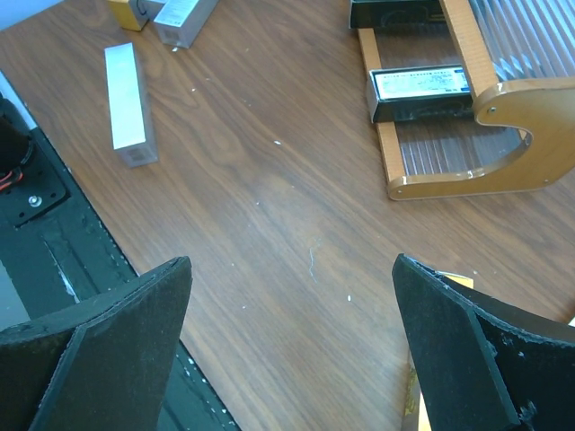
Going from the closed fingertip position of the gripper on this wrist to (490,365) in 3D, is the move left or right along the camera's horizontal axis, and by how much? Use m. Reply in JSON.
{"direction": "right", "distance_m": 0.043}

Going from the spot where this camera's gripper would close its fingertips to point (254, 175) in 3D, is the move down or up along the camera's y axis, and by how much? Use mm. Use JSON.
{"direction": "up", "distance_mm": 74}

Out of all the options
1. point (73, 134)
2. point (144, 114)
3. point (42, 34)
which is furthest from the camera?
point (42, 34)

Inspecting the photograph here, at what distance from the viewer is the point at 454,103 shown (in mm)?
406

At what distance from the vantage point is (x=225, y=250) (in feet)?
1.306

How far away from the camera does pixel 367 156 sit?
1.445ft

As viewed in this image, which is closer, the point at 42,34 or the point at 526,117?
the point at 526,117

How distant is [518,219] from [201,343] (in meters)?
0.376

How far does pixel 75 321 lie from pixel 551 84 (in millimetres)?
321

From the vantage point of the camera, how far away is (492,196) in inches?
16.28

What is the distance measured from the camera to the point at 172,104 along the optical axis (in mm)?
483

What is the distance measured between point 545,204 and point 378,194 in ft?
0.637

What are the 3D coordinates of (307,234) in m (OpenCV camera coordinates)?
(0.015, 0.016, 0.402)

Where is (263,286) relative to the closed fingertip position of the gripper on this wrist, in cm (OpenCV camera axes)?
(-3.2, 5.3, 23.1)

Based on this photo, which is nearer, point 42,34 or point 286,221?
point 286,221

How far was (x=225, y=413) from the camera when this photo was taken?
0.332 metres

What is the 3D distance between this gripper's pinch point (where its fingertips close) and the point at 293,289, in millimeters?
235

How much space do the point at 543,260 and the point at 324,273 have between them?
23.9 centimetres

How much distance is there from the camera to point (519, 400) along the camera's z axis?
66 mm

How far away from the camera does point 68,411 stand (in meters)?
0.072

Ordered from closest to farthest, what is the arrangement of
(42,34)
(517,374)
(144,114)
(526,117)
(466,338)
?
(517,374)
(466,338)
(526,117)
(144,114)
(42,34)

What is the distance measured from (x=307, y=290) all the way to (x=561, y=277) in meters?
0.272

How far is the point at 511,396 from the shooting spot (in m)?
0.068

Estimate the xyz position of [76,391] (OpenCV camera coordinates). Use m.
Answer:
(-0.046, 0.036, 0.073)

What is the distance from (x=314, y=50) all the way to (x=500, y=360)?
0.522 m

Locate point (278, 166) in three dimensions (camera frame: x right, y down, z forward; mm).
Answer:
(-20, -68, 439)

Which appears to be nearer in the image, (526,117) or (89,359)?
(89,359)
